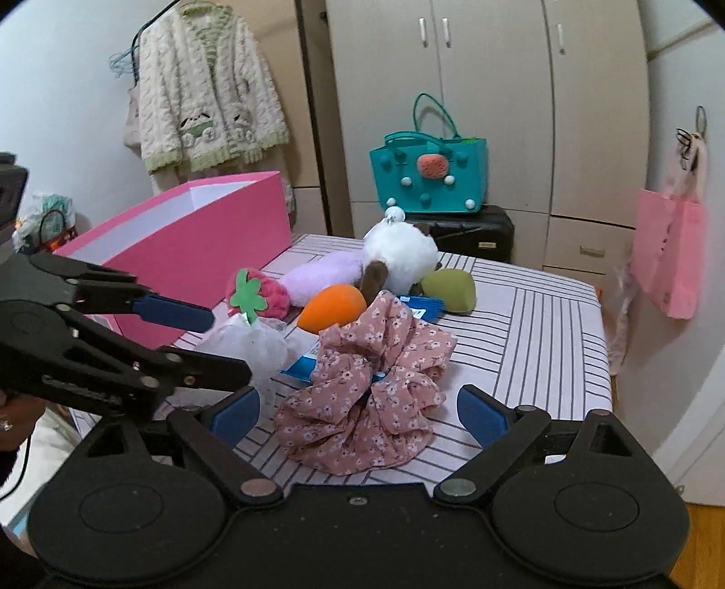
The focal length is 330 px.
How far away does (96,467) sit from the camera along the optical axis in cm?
5.1

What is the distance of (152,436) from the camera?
0.256 feet

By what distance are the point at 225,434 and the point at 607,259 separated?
4.150 ft

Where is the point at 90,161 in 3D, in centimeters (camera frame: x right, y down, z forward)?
(-119.6, -69.0, 104.2)

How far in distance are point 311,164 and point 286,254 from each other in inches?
38.54

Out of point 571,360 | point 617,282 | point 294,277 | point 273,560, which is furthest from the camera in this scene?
point 617,282

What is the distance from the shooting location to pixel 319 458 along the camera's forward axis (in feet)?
0.60

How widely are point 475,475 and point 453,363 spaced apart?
0.658 feet

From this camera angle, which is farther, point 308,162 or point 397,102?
point 308,162

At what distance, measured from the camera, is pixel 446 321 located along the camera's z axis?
0.982ft

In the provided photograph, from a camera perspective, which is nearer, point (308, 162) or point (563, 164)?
point (563, 164)

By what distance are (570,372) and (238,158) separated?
1.19m

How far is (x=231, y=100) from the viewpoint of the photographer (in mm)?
960

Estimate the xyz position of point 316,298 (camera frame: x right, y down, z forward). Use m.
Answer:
(-0.031, -0.013, 0.257)

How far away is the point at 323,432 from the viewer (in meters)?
0.19

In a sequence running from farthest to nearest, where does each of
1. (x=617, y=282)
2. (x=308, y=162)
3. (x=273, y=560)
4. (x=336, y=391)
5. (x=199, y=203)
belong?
1. (x=308, y=162)
2. (x=617, y=282)
3. (x=199, y=203)
4. (x=336, y=391)
5. (x=273, y=560)

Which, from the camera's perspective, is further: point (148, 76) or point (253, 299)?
point (148, 76)

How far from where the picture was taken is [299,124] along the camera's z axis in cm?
118.3

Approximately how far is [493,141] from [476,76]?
0.22 m

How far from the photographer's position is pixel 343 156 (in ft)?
3.78

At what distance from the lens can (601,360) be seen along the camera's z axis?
0.23 m

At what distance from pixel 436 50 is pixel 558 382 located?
103.3 cm

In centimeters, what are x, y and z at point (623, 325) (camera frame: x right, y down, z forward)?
(88.1, 3.4, 85.8)
